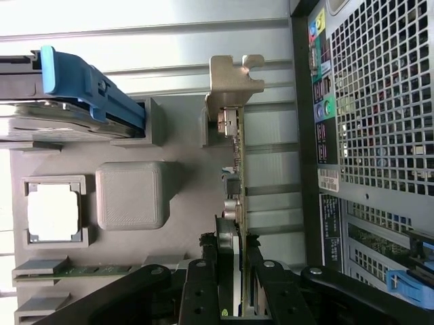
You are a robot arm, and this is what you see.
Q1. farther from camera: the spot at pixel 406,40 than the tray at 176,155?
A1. no

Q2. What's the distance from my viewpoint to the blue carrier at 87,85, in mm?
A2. approx. 104 millimeters

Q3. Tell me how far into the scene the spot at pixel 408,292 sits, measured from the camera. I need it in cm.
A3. approx. 12.9 centimeters

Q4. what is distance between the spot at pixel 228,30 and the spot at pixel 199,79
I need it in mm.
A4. approx. 54 millimeters

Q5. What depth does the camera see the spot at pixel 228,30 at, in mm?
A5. approx. 252 millimeters

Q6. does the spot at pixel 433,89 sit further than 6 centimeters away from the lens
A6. yes

